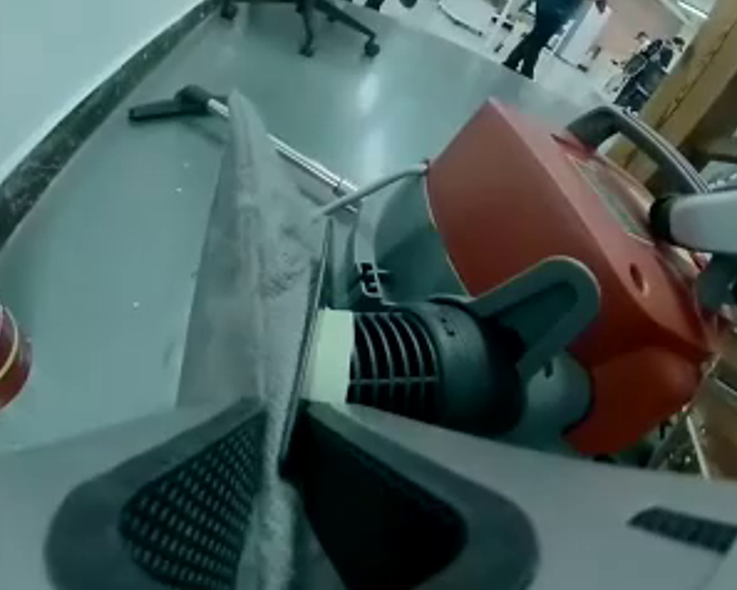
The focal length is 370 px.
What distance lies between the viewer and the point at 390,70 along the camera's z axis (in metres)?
1.40

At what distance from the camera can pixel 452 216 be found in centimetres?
19.7

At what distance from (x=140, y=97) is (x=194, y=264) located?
0.51 meters

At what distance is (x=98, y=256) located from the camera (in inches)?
18.03

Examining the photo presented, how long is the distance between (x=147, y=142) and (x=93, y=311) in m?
0.39

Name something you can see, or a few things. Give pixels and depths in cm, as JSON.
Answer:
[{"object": "black ribbed hose cuff", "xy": [442, 353], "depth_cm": 13.7}]

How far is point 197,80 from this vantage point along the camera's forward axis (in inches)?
32.02

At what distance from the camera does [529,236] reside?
161 mm

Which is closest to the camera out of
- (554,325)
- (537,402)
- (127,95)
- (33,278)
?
(554,325)

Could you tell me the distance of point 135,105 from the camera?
25.99 inches

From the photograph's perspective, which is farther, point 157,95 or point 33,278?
point 157,95

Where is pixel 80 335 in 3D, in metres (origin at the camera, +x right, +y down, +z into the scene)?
(-0.364, 0.067, 0.397)

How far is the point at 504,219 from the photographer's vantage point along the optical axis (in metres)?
0.17

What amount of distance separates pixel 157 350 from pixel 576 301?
18.55 inches

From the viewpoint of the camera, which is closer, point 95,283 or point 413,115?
point 95,283

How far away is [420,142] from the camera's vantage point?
1.11m

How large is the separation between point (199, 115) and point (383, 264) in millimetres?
705

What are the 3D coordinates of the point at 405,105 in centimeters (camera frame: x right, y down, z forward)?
(15.4, -66.5, 123.7)
